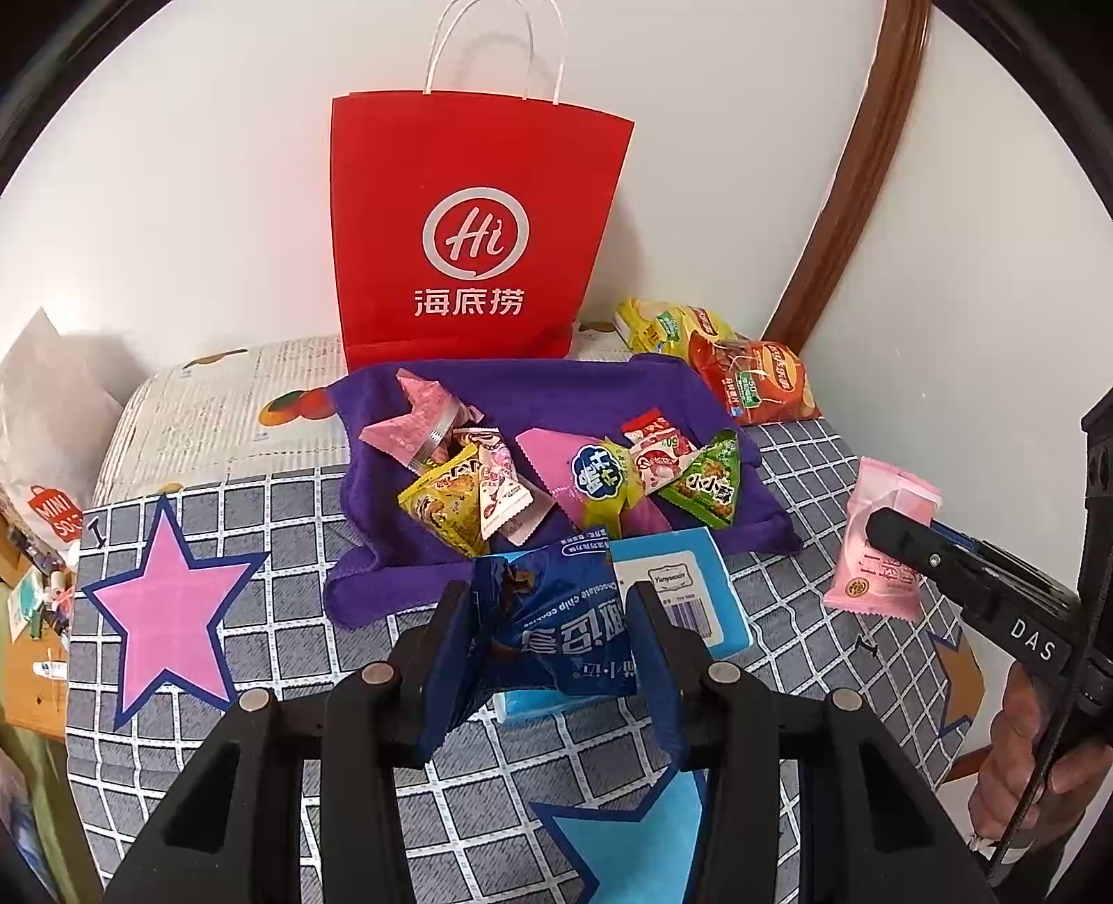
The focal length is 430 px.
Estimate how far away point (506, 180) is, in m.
0.259
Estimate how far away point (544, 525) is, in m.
0.307
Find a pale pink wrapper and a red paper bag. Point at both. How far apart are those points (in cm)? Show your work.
Pale pink wrapper: pixel (417, 424), depth ≈ 29.1 cm
Red paper bag: pixel (473, 229), depth ≈ 28.6 cm
Difference across the image ≈ 15.8 cm
Depth difference = 29.1 - 28.6 = 0.5 cm
Straight-line distance = sqrt(difference across the image^2 + depth difference^2) = sqrt(15.8^2 + 0.5^2) = 15.8 cm
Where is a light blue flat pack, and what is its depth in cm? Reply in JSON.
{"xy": [689, 591], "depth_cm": 24.2}
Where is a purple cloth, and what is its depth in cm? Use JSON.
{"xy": [570, 396], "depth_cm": 40.8}
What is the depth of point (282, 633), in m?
0.227
